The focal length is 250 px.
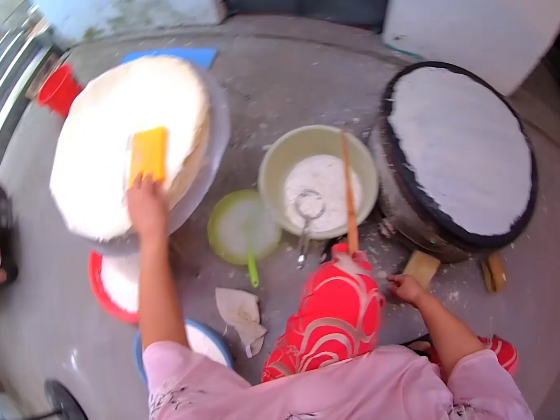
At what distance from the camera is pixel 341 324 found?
1.075 ft

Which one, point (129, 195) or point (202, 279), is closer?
point (129, 195)

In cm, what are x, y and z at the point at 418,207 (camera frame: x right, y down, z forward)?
(31.7, 0.1, 51.1)

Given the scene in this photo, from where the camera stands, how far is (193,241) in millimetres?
800

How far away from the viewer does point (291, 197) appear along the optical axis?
0.810 meters

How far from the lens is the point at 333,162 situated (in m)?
0.831

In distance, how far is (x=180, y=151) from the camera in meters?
0.478

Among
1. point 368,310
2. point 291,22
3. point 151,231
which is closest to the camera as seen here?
point 368,310

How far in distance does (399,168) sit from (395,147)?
0.181 ft

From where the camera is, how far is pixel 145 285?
0.357 meters

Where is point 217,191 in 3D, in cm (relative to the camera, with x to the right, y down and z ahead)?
(-22.0, -6.5, 85.7)

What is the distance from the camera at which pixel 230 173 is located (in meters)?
0.873

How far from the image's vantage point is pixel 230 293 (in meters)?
0.767

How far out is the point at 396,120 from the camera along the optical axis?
0.550m

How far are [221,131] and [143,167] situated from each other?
201 millimetres

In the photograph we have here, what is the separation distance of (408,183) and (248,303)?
0.554 metres

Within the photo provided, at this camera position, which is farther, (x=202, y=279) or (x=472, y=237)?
(x=202, y=279)

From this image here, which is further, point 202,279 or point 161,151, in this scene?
point 202,279

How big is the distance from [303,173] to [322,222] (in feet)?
0.573

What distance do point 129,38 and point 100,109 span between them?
1.187 m

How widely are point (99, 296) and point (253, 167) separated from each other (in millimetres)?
758

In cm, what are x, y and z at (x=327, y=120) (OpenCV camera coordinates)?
(18.7, -34.1, 90.8)

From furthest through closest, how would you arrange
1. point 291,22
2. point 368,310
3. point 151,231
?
1. point 291,22
2. point 151,231
3. point 368,310
